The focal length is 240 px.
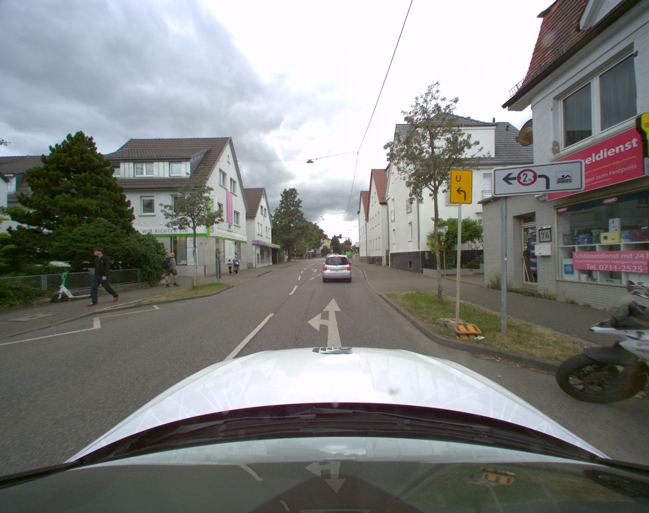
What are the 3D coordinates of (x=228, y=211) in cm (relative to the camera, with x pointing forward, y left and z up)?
(2296, 947, 411)

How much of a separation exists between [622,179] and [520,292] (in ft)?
13.6

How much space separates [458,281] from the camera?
1200 centimetres

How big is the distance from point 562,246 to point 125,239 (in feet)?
55.3

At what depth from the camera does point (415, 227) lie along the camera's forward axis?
17.5 m

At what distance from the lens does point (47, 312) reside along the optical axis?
277 inches

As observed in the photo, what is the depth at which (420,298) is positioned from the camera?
7.58 meters

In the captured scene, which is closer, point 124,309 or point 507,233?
point 124,309

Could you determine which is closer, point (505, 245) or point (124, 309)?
point (124, 309)

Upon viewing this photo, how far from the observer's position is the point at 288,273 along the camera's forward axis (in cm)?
2218

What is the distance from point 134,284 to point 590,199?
17117mm

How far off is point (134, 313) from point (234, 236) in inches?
708

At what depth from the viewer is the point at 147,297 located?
9526mm

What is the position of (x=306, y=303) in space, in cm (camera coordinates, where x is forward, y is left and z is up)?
(780, 73, -154)

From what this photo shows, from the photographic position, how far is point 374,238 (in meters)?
32.9

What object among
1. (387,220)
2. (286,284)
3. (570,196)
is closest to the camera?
(570,196)

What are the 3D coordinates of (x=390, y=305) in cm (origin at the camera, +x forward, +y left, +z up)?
(740, -187, -152)

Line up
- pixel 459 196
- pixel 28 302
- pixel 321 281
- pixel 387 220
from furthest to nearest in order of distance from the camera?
pixel 387 220 → pixel 321 281 → pixel 28 302 → pixel 459 196

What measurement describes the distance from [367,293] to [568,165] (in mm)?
6924

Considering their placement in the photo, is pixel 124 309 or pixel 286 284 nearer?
pixel 124 309

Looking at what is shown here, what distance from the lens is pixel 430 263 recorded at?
16410mm

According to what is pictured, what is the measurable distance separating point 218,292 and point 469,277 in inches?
515

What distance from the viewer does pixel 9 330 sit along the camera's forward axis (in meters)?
5.47
